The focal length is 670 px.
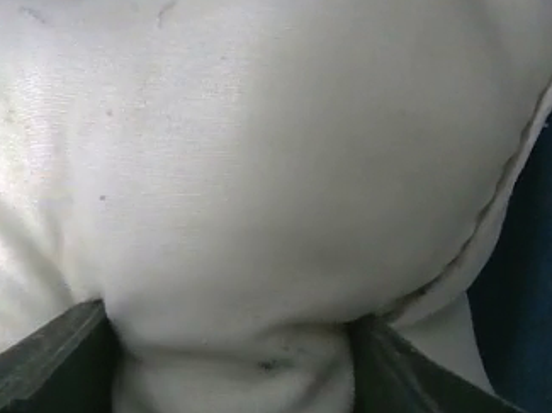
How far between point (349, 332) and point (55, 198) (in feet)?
0.21

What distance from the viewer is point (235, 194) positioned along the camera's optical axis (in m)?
0.11

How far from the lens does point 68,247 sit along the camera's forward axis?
127 millimetres

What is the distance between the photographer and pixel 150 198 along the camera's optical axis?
11.3cm

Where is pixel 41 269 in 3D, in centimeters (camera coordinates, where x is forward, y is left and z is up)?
(13.1, 4.7, -1.3)

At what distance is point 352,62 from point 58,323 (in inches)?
2.80

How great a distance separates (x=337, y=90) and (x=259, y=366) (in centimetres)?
4.9

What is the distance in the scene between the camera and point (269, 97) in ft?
0.36

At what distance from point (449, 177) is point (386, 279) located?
0.02 meters

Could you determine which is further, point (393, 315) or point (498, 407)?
point (393, 315)

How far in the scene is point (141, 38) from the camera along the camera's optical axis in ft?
0.39

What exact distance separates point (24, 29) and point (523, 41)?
0.10 metres

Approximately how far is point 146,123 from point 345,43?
0.04 m

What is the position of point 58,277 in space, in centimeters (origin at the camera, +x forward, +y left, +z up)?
(13.1, 4.4, -1.4)

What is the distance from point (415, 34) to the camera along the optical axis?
0.378ft

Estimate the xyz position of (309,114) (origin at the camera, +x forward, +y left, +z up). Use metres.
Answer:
(0.110, -0.005, 0.015)

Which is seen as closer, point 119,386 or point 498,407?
point 498,407

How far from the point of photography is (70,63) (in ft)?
0.42

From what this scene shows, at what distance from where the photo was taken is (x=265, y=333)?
0.379 ft

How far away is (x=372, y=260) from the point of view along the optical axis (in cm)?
11.9
